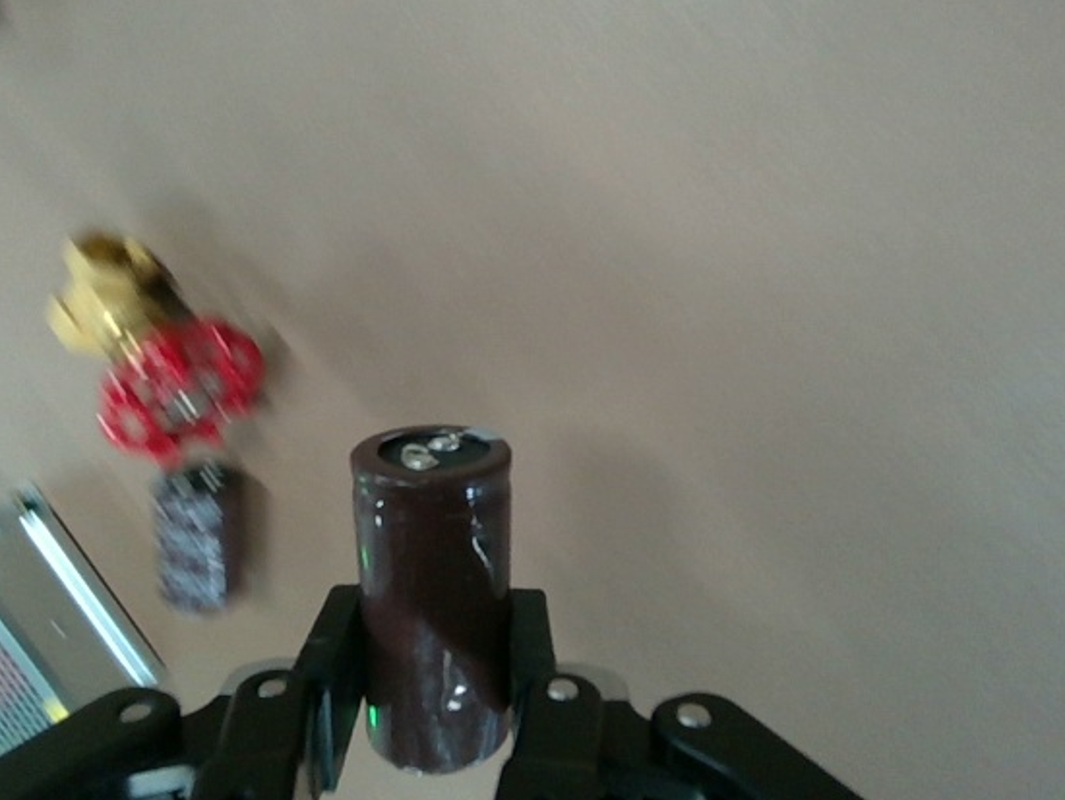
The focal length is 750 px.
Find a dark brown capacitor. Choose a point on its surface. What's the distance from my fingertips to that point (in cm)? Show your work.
Where the fingertips would meet: at (435, 656), depth ~ 16.4 cm
Dark brown capacitor: at (430, 481), depth ~ 13.5 cm
Ahead = object depth - fingertip depth = 13.5 - 16.4 = -2.9 cm
Right of the fingertips ~ 0.1 cm
Down from the fingertips ~ -4.3 cm
Total distance = sqrt(ahead**2 + right**2 + down**2) = sqrt((-2.9)**2 + 0.1**2 + (-4.3)**2) = 5.2 cm
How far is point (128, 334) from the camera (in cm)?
23.7
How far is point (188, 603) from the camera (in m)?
0.26
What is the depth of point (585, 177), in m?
0.20
